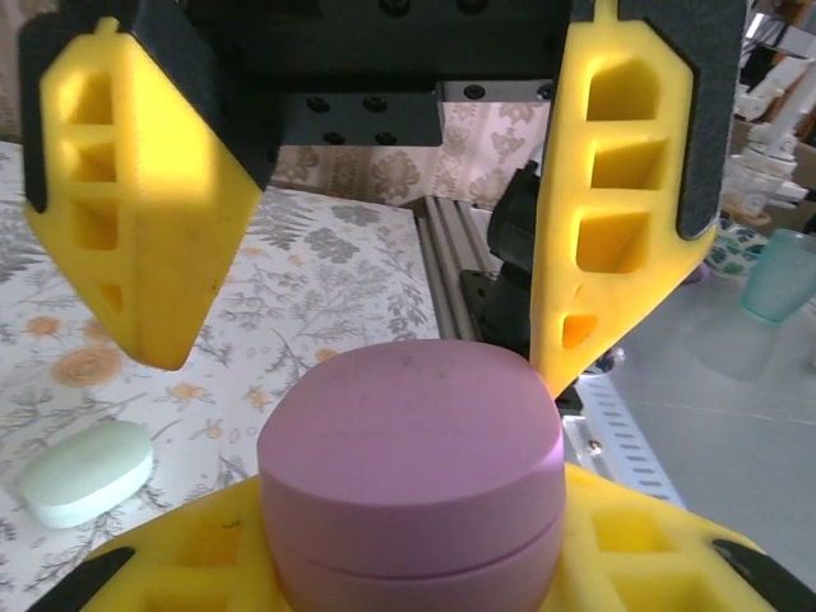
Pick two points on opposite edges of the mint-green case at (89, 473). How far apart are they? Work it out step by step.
Physical size ≈ 4.3 cm
Edge pixels: (71, 437), (108, 511)
Apparent size = √((108 − 71)² + (511 − 437)²) = 83 px
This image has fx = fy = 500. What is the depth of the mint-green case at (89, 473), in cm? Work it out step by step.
Depth = focal length × physical size / apparent size = 500 × 4.3 / 83 = 25.9 cm
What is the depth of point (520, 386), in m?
0.071
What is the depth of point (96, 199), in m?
0.095
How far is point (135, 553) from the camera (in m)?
0.061
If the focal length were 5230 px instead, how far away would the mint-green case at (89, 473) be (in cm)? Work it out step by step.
Depth = focal length × physical size / apparent size = 5230 × 4.3 / 83 = 271.0 cm
